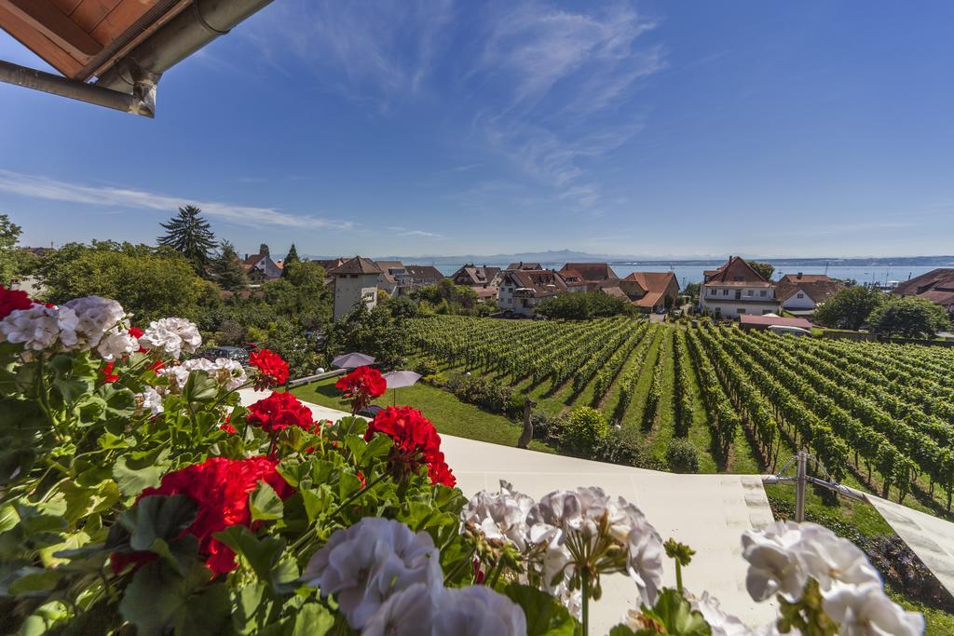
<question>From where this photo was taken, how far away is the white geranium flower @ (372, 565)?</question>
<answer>289 mm</answer>
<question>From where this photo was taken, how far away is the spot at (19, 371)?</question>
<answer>347 mm</answer>
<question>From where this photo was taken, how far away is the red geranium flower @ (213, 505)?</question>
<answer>299 mm</answer>
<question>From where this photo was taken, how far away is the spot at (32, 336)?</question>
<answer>343 mm</answer>
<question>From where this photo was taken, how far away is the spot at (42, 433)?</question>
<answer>342 mm</answer>
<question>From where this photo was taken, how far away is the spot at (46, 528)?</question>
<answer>310 mm</answer>
